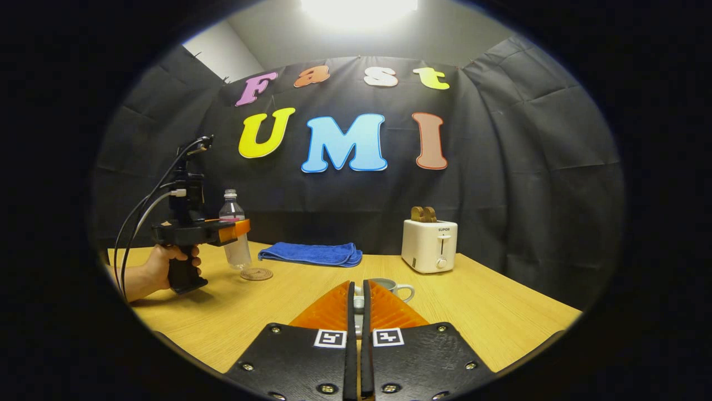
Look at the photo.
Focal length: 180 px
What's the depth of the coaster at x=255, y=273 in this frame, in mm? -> Roughly 357 millimeters from the viewpoint.
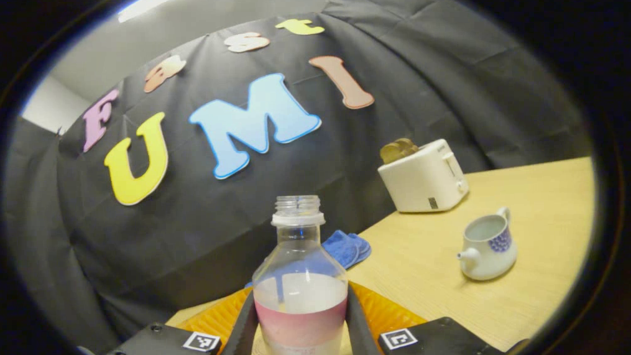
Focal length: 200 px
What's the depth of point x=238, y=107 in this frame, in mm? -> Roughly 604 millimeters from the viewpoint.
